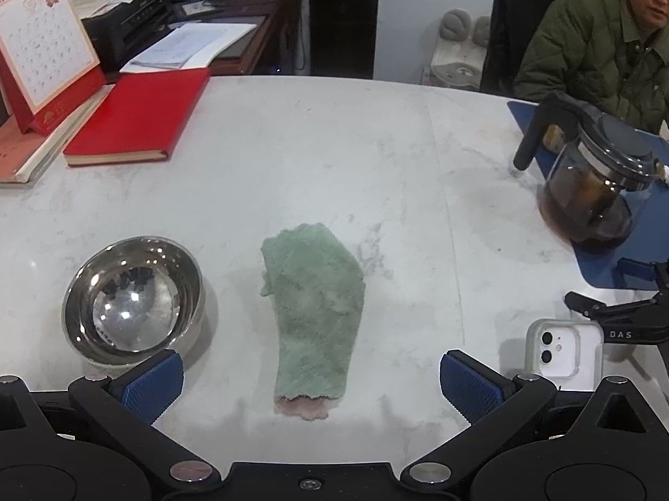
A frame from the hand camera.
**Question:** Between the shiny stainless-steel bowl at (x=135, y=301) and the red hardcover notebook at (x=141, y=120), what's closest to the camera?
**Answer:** The shiny stainless-steel bowl.

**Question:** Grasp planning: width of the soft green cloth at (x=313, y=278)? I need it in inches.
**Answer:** 2.8 in.

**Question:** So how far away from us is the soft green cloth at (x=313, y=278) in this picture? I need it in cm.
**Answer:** 34.5 cm.

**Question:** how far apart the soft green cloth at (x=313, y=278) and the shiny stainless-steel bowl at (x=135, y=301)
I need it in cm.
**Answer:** 15.5 cm.

